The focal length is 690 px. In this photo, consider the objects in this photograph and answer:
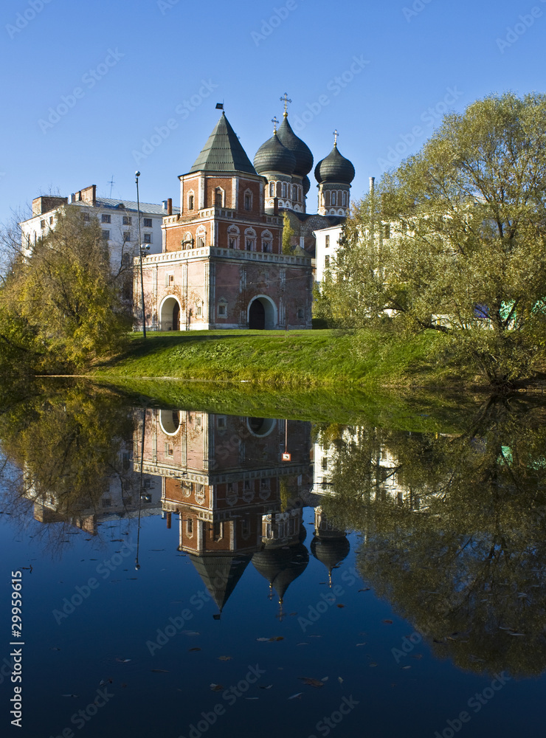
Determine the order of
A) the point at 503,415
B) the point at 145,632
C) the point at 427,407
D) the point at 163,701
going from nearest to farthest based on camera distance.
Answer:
the point at 163,701 < the point at 145,632 < the point at 503,415 < the point at 427,407

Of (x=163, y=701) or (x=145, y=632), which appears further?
(x=145, y=632)

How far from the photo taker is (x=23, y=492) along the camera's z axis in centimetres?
980

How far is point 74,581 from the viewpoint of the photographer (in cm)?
655

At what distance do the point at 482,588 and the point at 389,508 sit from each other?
9.04ft

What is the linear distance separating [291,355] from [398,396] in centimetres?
898

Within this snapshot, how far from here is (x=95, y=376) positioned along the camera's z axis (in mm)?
35250

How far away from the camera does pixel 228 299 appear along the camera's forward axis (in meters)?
48.1

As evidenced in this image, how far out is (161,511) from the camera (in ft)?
29.4

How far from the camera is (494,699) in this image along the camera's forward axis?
14.9 feet

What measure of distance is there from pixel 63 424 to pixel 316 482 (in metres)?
7.97

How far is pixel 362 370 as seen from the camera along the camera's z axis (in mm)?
29688

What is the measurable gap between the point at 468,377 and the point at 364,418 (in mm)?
8374

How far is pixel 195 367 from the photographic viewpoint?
34.4 meters

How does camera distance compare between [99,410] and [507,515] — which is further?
[99,410]

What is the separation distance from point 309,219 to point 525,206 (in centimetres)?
5845

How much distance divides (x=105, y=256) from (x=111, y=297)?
2231 centimetres

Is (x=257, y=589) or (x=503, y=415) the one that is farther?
(x=503, y=415)

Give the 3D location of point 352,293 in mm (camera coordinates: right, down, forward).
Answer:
(2771, -2642, 24219)

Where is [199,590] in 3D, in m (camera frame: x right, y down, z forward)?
(-0.67, 2.03, 6.37)

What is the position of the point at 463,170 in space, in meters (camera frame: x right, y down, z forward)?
(6.26, -6.51, 22.77)

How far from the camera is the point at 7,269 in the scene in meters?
37.5

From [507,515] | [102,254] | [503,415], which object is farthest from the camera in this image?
[102,254]
